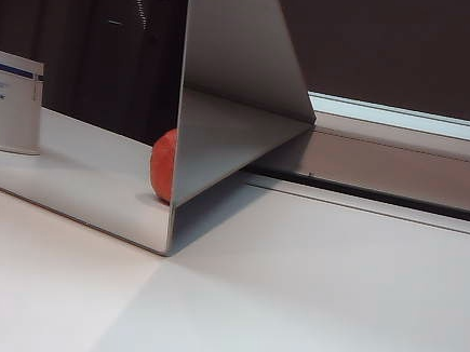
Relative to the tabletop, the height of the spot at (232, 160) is 2.2 cm.
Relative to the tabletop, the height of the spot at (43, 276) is 0.0 cm.
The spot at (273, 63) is 6.8 cm above the tabletop.
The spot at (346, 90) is 2.8 cm above the tabletop.
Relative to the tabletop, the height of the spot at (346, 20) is 8.7 cm.
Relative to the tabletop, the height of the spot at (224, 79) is 4.0 cm.
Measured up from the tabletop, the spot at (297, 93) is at 3.8 cm.
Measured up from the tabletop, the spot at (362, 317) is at 0.0 cm.
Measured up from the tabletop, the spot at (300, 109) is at 1.8 cm.
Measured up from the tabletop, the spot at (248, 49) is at 7.9 cm.
